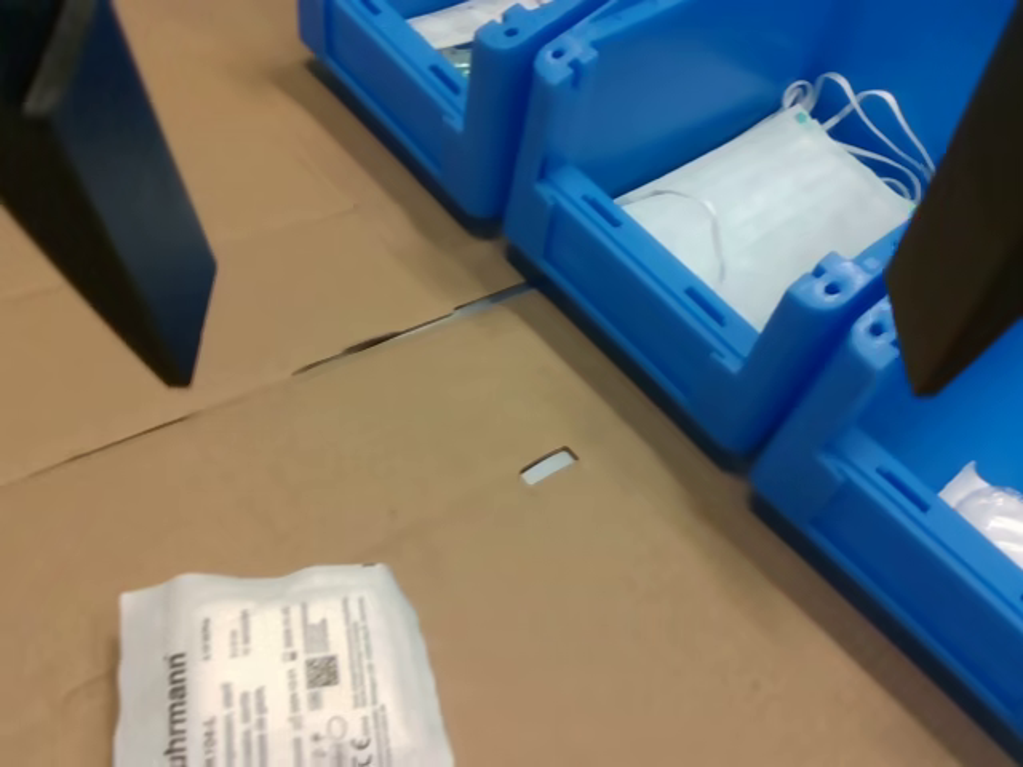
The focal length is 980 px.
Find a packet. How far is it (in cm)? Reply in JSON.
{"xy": [277, 671], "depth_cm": 26.5}
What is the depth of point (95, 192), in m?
0.089
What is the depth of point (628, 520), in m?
0.375
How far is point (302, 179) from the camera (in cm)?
45.1
